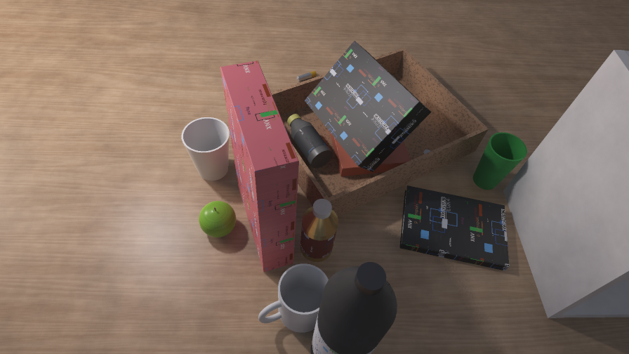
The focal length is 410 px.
quick q: the box seen at (366, 107) under 0.3m from the cam? Return JSON.
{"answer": false}
quick q: the cup seen at (495, 163) under 1.7m from the cam? Return JSON.
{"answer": true}
quick q: the bottle seen at (309, 142) under 0.5m from the cam? Return JSON.
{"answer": false}
quick q: the surface at (279, 119) under 1m from the cam? Return JSON.
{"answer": true}
